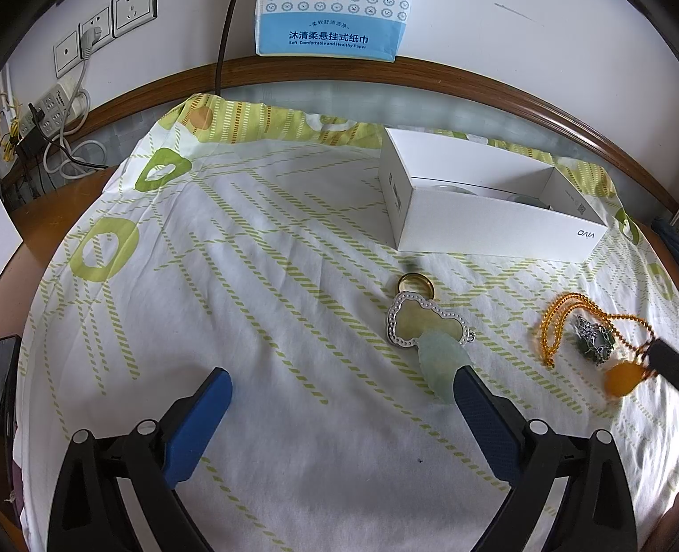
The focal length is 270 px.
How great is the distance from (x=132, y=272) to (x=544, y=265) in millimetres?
295

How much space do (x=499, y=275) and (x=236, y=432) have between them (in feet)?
0.567

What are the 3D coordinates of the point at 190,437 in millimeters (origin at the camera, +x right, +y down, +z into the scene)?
(-49, 51, 67)

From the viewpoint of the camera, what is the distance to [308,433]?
0.319 ft

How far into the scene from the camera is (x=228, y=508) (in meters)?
0.071

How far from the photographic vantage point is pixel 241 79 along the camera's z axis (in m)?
0.256

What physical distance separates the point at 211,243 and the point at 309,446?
0.133m

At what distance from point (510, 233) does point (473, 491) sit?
15.1cm

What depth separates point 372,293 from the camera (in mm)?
144

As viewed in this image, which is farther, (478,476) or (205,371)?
(205,371)

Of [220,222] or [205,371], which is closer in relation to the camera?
[205,371]

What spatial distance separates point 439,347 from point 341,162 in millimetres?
188

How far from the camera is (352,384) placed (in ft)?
0.369

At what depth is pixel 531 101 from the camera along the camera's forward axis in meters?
0.249

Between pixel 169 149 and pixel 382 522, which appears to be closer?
pixel 382 522

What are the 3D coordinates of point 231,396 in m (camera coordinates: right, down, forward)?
(-0.047, 0.051, 0.103)

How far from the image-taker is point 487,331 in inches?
5.12

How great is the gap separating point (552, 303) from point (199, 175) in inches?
11.91

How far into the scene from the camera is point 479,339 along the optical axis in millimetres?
127

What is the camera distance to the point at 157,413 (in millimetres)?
94

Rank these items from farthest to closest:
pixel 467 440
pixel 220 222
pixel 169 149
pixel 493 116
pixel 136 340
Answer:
pixel 493 116, pixel 169 149, pixel 220 222, pixel 136 340, pixel 467 440

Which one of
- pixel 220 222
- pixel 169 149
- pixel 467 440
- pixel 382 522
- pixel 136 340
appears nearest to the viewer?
pixel 382 522

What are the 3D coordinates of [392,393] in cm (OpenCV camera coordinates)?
(2.3, 5.1, 11.0)
